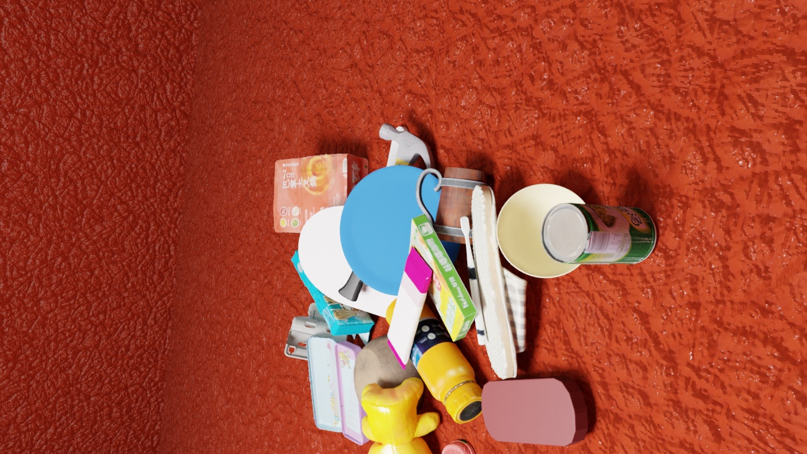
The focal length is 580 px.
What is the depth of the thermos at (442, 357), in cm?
94.7
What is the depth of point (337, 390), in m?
1.185
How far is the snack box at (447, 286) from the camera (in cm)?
88.1
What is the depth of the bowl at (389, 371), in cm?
107.6
